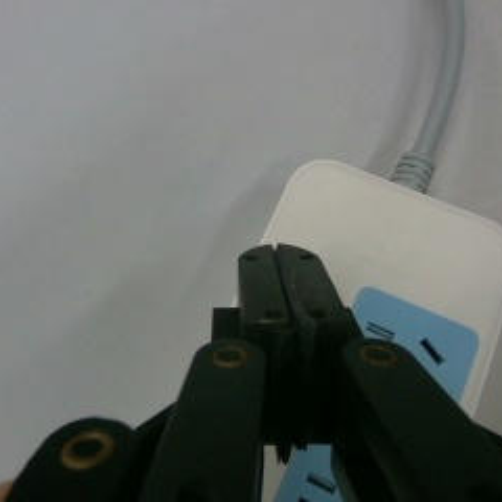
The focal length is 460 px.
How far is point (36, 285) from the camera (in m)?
0.17
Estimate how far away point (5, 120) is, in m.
0.19
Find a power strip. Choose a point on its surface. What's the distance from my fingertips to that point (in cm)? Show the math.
Where the fingertips would meet: at (277, 281), depth ≈ 11.4 cm
Power strip: at (421, 260), depth ≈ 13.2 cm
Forward = object depth − fingertip depth = 13.2 − 11.4 = 1.8 cm
Right of the fingertips ≈ 4.4 cm
Down from the fingertips ≈ -0.5 cm
Straight-line distance = √(forward² + right² + down²) = √(1.8² + 4.4² + (-0.5)²) = 4.8 cm
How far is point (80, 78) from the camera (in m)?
0.19
